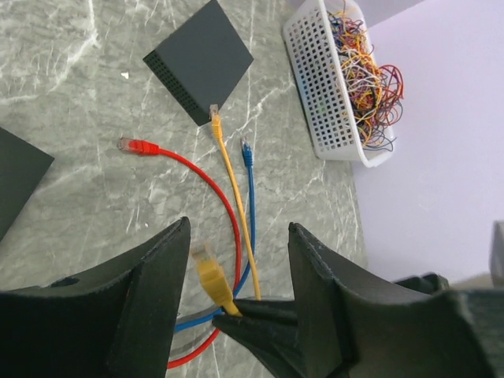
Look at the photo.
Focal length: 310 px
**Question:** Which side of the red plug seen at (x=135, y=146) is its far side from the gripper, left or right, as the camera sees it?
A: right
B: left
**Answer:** B

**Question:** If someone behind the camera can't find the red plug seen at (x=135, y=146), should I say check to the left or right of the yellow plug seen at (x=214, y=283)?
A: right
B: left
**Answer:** B

